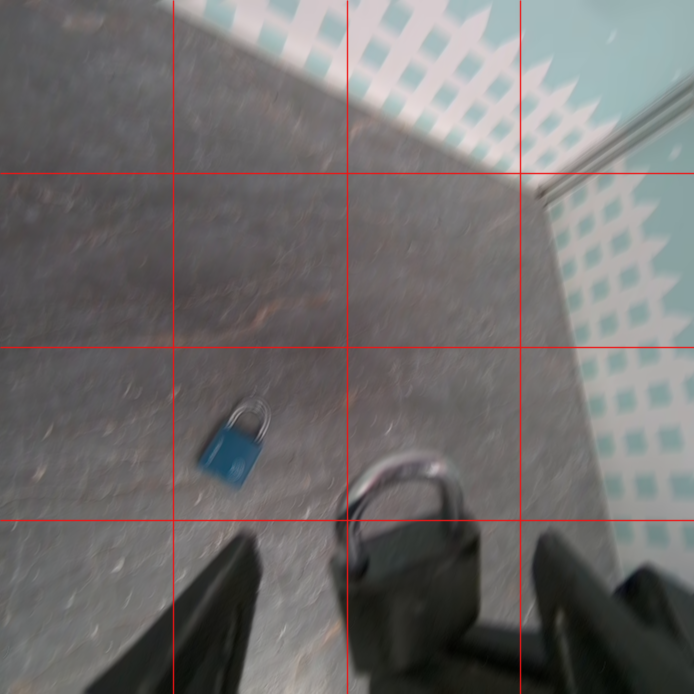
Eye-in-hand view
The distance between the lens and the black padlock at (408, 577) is eight centimetres.
